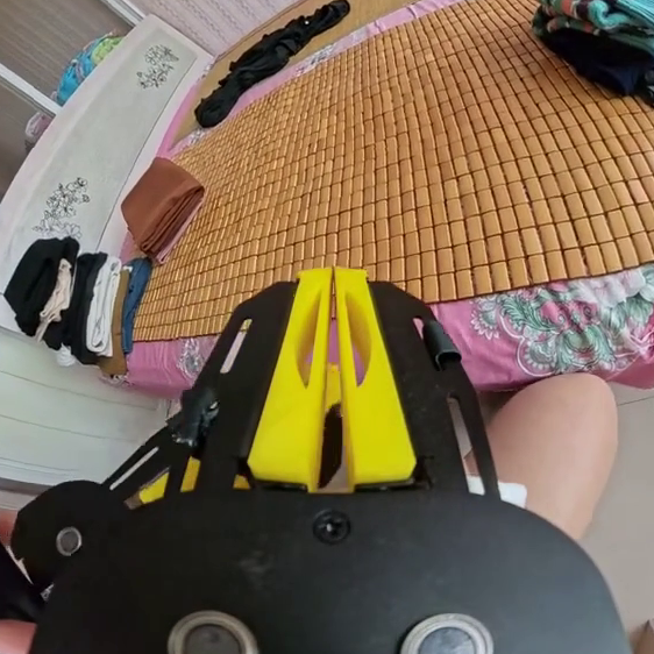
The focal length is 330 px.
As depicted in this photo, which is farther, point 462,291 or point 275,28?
point 275,28

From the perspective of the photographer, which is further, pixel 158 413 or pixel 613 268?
pixel 158 413

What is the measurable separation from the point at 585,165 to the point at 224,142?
3.563ft

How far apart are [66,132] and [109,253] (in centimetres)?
61.1

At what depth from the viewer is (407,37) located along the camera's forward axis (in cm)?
63.9

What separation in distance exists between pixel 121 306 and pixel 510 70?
1197mm

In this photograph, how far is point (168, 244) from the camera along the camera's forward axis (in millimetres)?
933

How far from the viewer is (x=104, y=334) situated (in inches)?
33.83

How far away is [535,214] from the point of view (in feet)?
1.25

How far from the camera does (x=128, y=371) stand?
3.021ft

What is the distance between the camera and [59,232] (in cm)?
101.7

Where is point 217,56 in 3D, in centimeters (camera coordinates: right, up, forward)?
(-77.2, 177.7, 162.5)

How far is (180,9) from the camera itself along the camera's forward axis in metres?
1.27

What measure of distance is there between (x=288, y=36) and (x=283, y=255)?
1047 mm

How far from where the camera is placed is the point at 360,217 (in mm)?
560

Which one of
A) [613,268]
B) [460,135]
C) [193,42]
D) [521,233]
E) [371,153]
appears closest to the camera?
[613,268]

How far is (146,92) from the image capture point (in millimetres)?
1290

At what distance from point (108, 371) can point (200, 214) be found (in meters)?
0.58

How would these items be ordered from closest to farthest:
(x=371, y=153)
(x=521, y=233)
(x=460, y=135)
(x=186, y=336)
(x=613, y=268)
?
(x=613, y=268) → (x=521, y=233) → (x=460, y=135) → (x=371, y=153) → (x=186, y=336)

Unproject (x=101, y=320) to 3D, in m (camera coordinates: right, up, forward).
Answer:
(-0.674, -0.004, 0.850)

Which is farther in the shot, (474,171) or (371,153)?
(371,153)

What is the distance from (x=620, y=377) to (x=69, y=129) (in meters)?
1.93

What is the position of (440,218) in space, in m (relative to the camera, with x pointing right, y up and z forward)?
(0.178, 0.165, 0.468)
